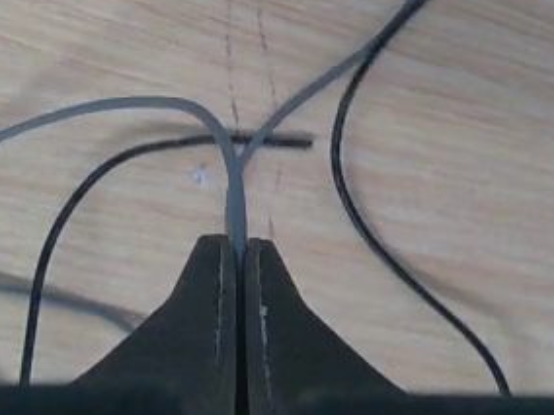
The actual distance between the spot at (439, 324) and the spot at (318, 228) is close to 4.4 centimetres.
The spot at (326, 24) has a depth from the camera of 21.5 centimetres.
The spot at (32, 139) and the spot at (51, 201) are 1.9 centimetres apart.
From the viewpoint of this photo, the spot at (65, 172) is 21.5 centimetres away.
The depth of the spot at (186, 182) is 21.6 centimetres.
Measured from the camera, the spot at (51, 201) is 21.6 centimetres away.
